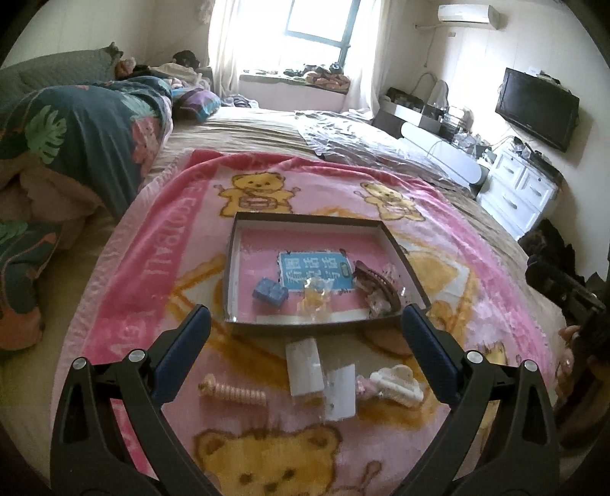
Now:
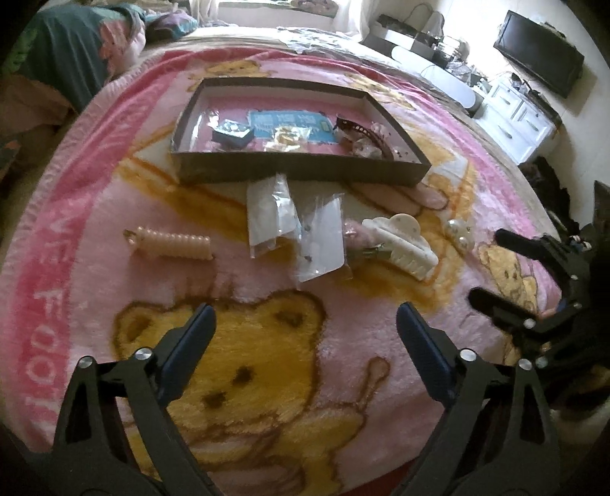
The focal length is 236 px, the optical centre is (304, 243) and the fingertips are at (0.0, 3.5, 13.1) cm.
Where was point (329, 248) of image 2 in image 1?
[346, 403]
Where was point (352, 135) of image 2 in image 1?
[367, 286]
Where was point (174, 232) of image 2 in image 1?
[236, 385]
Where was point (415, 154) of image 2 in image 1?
[420, 295]
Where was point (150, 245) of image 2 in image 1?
[219, 395]
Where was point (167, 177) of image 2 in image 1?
[217, 325]
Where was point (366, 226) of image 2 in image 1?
[373, 380]
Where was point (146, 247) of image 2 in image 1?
[216, 395]
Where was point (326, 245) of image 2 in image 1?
[344, 401]
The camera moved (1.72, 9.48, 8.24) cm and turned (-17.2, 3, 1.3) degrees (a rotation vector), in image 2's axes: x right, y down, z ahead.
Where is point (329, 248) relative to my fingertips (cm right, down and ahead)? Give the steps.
Match in image 1: (346, 403)
Lens distortion: too large to triangulate
Depth by eye ~ 16.0 cm
Right of the camera = (x - centre x) * depth / focal length = (329 - 304) * 16.0 / 236 = 1.7 cm
Down from the camera = (y - centre y) * depth / focal length = (248 - 243) * 16.0 / 236 = 0.3 cm
Offset = (right, down, depth) - fingertips = (1.7, 0.3, 16.0) - (0.0, 3.5, 13.1) = (1.7, -3.2, 2.9) cm
Is that point where the fingertips would close? no
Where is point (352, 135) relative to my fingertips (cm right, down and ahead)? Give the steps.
Match in image 1: (367, 286)
Lens distortion: too large to triangulate
Depth by eye ~ 27.3 cm
Right of the camera ~ 6.1 cm
Down from the camera ~ -13.7 cm
Offset = (right, down, depth) - fingertips = (6.1, -13.7, 27.3) - (0.0, 3.5, 13.1) = (6.1, -17.2, 14.2) cm
Is that point where the fingertips would close? no
